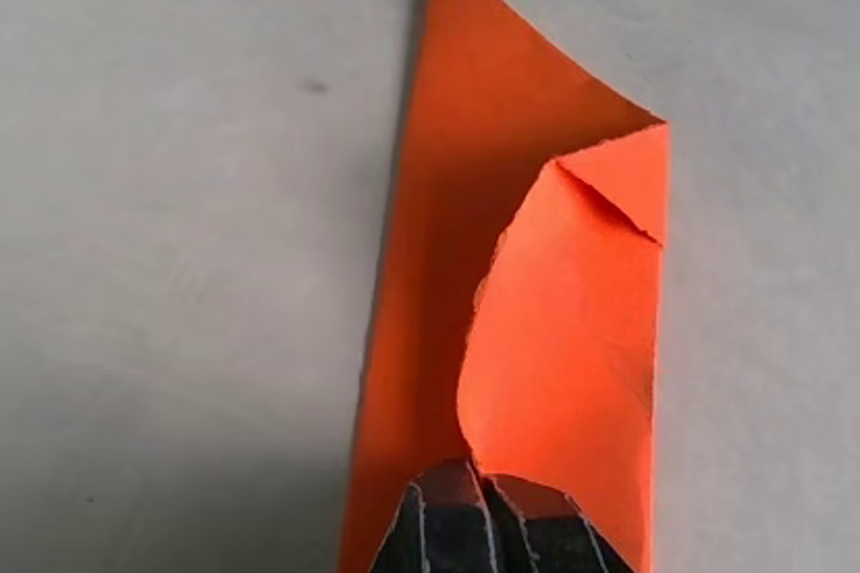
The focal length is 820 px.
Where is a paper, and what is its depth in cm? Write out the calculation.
Location: (534, 360)
Edge pixels: (376, 300), (654, 339)
Span in pixels = sqrt((654 - 376)^2 + (339 - 300)^2) = 281 px
Real span ≈ 4.5 cm
Distance from the camera = focal length * real span / span in pixels = 820 * 4.5 / 281 = 13.1 cm
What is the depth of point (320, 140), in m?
0.134
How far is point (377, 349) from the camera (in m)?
0.116
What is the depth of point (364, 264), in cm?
12.4
